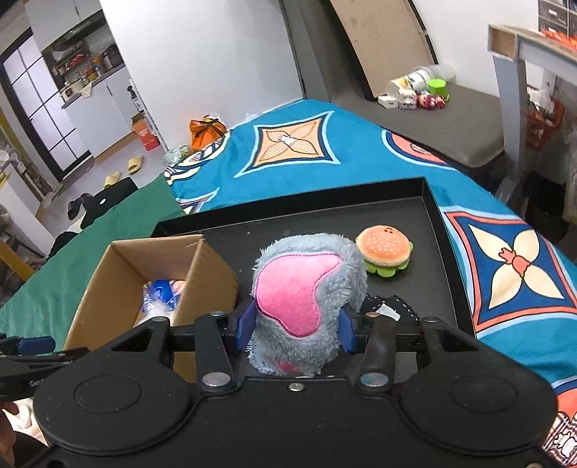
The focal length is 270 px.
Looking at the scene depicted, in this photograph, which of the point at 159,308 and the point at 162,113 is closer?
the point at 159,308

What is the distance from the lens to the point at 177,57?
1110 millimetres

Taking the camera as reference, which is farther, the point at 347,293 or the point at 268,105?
the point at 268,105

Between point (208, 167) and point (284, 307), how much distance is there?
46.2 cm

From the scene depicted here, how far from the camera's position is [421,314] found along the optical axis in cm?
24.5

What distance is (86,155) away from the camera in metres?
2.31

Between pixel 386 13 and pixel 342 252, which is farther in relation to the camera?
pixel 386 13

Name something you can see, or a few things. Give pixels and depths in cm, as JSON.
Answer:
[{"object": "burger plush", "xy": [384, 250], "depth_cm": 26.7}, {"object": "grey plush toy", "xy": [307, 288], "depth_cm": 13.1}, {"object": "black tray", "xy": [429, 223], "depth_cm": 30.6}]

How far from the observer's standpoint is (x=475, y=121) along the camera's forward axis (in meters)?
0.49

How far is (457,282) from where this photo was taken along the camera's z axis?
232mm

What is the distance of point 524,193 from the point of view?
20.13 inches

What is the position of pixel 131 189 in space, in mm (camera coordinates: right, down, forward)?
(-809, -230, 1127)

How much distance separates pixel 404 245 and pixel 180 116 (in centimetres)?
151.6

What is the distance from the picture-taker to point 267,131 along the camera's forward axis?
0.56 m

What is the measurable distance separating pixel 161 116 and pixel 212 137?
0.41 m

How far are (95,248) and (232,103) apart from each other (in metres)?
1.27

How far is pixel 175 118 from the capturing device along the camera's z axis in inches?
52.96

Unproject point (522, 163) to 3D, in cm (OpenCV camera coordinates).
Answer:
(50.2, -16.3, 42.5)
